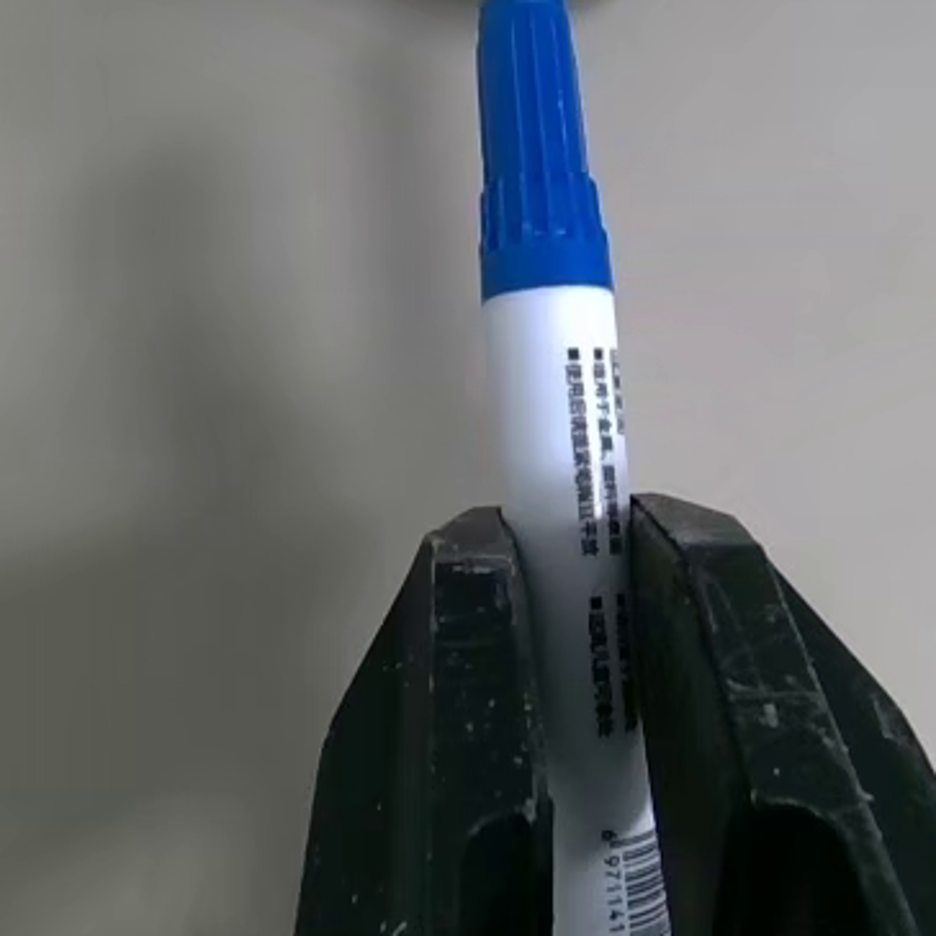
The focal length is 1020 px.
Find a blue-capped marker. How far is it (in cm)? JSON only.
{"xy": [549, 279], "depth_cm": 9.8}
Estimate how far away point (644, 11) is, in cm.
14.7
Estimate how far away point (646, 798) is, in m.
0.09
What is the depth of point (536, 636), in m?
0.09
